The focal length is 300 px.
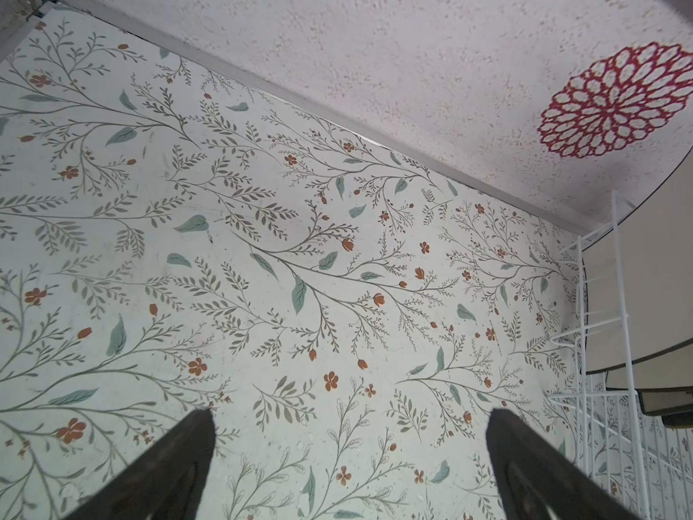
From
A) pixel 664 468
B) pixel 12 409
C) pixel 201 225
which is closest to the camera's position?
pixel 12 409

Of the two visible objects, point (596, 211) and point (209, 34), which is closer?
point (209, 34)

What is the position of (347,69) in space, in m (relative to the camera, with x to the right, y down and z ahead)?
(0.002, -0.251, 0.415)

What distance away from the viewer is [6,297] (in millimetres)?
242

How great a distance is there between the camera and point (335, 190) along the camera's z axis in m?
0.39

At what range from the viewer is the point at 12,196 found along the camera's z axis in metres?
0.27

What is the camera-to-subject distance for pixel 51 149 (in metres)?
0.29

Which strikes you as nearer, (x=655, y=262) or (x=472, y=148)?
(x=655, y=262)

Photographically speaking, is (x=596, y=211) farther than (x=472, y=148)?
Yes

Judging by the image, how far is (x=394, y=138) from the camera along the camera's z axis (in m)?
0.47

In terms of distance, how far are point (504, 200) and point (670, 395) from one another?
0.34m

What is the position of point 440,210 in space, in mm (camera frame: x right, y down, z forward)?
(144, -71, 452)

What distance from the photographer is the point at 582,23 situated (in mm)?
332

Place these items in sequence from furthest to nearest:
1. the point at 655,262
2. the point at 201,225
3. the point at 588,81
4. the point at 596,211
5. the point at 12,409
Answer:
the point at 596,211
the point at 588,81
the point at 655,262
the point at 201,225
the point at 12,409

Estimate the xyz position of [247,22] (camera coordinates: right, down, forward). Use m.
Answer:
(-0.126, -0.285, 0.379)

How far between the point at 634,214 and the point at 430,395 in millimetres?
380

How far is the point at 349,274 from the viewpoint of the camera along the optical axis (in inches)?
14.12

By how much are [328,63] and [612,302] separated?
1.601ft

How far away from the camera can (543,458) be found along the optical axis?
0.242ft

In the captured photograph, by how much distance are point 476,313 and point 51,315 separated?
453 millimetres

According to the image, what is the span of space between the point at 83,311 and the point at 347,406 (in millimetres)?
250

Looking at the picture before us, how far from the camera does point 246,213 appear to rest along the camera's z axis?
1.112 ft

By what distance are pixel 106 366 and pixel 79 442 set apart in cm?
5.2
